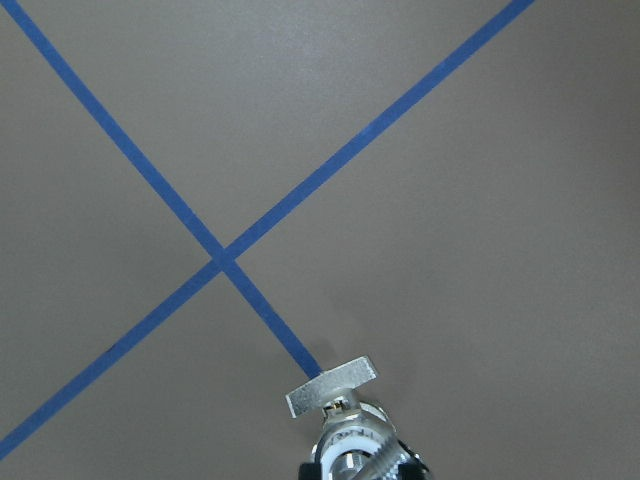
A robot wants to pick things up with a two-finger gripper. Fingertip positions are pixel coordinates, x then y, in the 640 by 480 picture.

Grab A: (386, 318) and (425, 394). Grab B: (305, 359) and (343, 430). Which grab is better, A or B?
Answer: B

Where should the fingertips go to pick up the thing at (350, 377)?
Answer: [[318, 350], [354, 427]]

